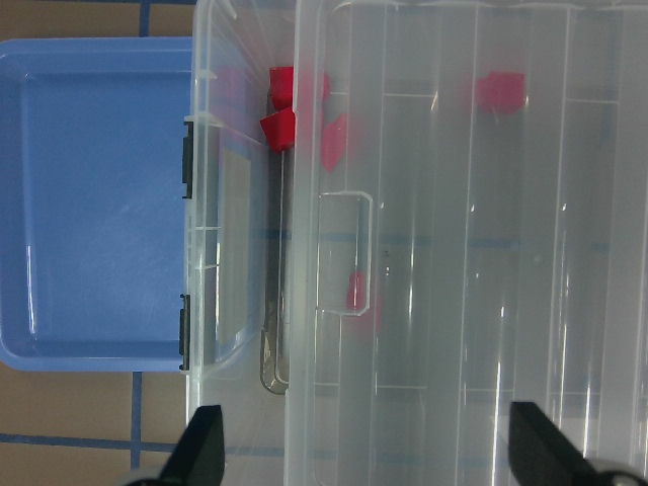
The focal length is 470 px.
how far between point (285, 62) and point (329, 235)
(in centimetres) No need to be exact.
18 centimetres
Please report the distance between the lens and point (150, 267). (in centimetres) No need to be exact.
49 centimetres
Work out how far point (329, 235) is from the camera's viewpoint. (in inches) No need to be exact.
19 inches
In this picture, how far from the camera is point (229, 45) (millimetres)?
349 millimetres
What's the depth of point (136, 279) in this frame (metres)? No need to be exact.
0.49 metres
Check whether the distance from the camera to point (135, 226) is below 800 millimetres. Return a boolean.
true
